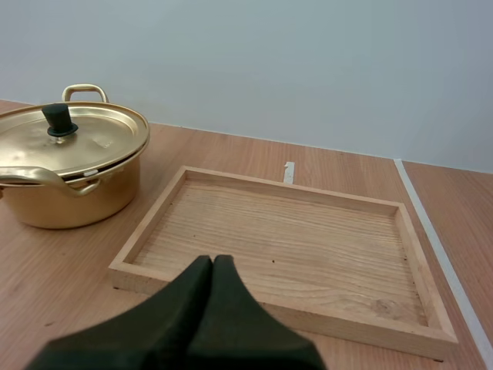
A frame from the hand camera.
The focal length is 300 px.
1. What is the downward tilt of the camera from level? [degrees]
Around 35 deg.
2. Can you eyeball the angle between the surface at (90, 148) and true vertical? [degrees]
Around 80 deg.
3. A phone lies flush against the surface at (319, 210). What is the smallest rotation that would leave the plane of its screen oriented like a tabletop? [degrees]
Around 1 deg.
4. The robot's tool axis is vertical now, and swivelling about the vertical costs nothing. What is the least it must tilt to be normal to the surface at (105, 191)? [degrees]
Around 75 deg.
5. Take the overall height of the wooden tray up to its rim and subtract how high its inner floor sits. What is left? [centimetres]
Around 1.6 cm.
